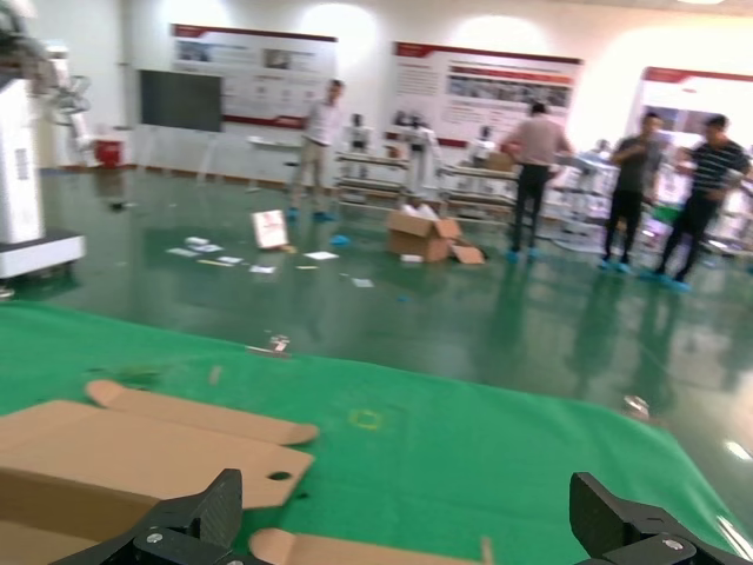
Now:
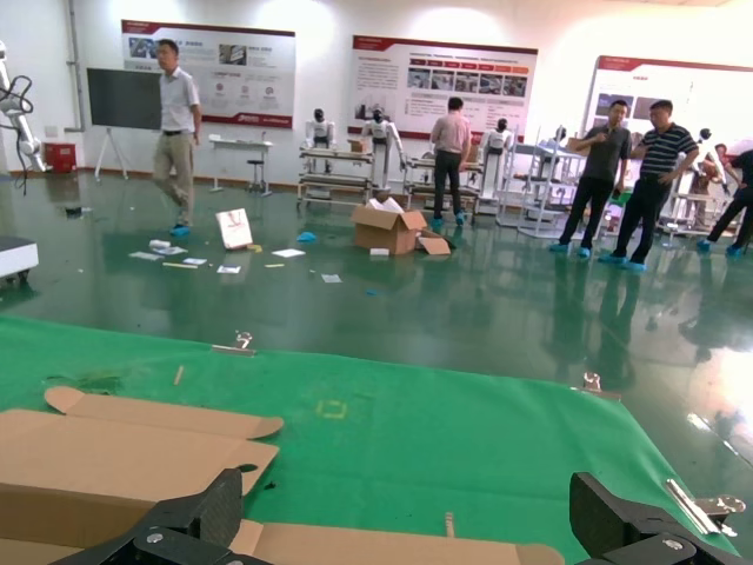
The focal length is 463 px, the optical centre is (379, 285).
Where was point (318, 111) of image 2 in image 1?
[356, 116]
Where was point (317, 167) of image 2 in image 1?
[353, 172]
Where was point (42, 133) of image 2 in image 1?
[94, 130]
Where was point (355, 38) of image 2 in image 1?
[397, 44]
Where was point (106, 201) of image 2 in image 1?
[149, 198]
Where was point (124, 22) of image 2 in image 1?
[173, 26]
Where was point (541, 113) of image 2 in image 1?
[582, 124]
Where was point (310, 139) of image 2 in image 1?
[346, 143]
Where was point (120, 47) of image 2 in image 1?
[169, 50]
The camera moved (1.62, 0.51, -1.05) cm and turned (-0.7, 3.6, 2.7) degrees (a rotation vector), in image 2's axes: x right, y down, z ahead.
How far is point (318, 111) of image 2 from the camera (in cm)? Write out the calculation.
Match in image 1: (356, 116)
Lens distortion: small
With the camera's turn undone = (356, 116) rotated by (0.7, -3.6, -2.7) degrees = (318, 111)
Shift in x = 318 - 318 = 0 px, too small to triangulate
Estimated depth ≈ 600.6 cm
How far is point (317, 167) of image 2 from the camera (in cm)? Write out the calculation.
Match in image 1: (353, 172)
Lens distortion: small
With the camera's turn undone = (353, 172) rotated by (0.7, -3.6, -2.7) degrees = (318, 167)
Shift in x = 318 - 317 = 1 px, too small to triangulate
Estimated depth ≈ 646.0 cm
